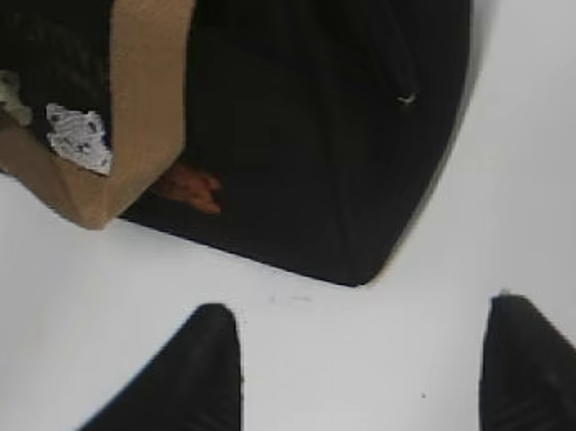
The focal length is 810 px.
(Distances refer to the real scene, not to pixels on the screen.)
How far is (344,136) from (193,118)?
2.07 inches

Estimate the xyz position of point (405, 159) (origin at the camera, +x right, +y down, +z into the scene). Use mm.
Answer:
(50, -24, 345)

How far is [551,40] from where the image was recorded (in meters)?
0.40

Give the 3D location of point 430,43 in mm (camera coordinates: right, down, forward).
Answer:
(57, -69, 323)

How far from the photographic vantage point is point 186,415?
91 millimetres

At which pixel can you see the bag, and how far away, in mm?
(336, 12), 256 mm

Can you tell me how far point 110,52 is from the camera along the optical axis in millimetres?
292

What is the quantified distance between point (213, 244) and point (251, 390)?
0.07 meters

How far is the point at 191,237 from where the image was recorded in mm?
376

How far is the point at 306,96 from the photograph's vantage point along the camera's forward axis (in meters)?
0.26

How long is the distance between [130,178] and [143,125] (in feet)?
0.10

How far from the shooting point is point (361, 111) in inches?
11.32

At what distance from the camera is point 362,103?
11.32 inches

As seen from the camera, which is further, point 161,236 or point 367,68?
point 161,236

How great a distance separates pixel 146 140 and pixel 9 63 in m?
0.08

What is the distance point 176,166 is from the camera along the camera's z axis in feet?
1.04

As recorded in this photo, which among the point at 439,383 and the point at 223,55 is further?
the point at 439,383
